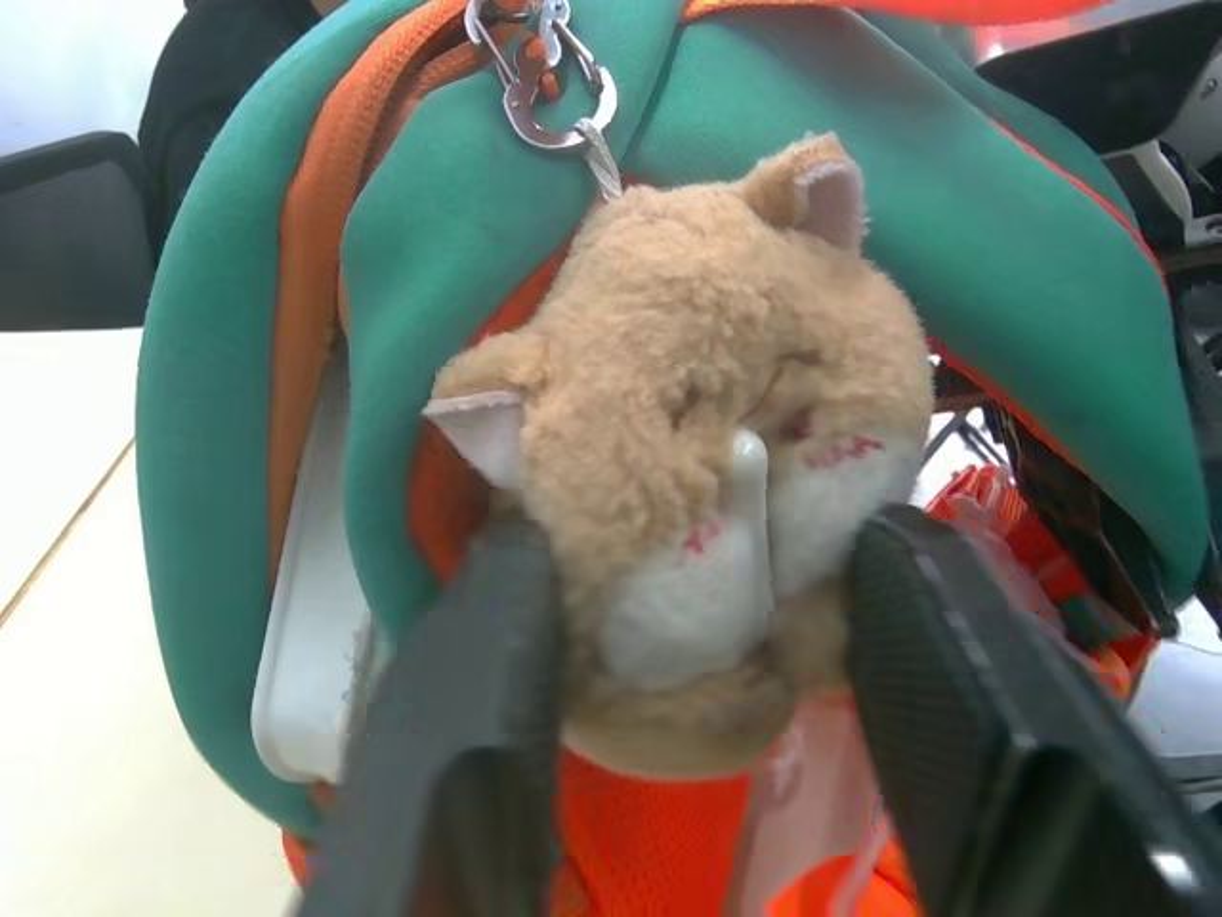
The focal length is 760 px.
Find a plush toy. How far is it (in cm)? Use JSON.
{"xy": [711, 400], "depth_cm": 8.4}
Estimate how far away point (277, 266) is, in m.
0.103
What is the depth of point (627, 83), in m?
0.100
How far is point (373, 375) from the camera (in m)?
0.093
